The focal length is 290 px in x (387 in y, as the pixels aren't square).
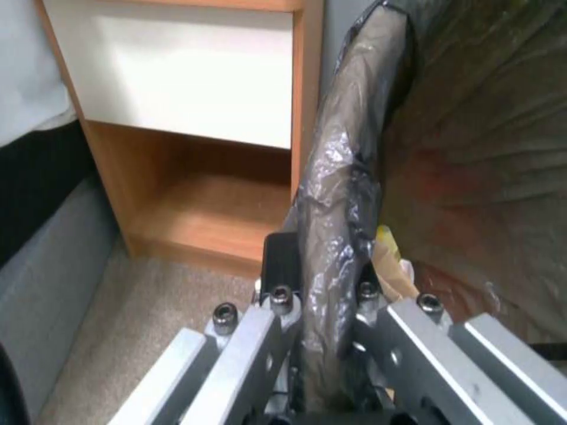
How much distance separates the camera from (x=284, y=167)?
29.72 inches

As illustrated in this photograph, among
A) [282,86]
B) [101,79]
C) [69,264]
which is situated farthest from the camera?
[69,264]

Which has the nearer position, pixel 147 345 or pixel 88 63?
pixel 88 63

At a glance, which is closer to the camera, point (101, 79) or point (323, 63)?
point (101, 79)

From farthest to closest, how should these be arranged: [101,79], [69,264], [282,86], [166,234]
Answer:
[166,234]
[69,264]
[101,79]
[282,86]

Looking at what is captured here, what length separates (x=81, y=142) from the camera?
1.671 ft

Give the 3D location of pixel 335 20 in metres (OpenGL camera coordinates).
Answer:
(0.119, 0.315, -0.615)

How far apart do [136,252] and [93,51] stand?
348 mm

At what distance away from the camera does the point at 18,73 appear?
39.1 centimetres

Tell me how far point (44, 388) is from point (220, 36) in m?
0.518

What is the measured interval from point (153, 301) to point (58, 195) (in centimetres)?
22.7

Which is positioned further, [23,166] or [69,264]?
[69,264]

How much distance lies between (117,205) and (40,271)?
0.160 metres

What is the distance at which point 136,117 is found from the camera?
46.0 cm

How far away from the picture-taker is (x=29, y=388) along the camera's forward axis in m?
0.455

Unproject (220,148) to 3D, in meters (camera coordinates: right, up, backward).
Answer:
(-0.168, 0.141, -0.803)

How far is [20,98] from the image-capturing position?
0.396 metres

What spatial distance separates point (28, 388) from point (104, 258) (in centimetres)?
22.3

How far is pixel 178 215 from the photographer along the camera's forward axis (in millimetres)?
651

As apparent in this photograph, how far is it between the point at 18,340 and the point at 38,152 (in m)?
0.217

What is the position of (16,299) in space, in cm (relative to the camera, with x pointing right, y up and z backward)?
(-39.6, -9.4, -42.8)

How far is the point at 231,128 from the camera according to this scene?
431 mm

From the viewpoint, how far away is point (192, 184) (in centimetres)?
71.1
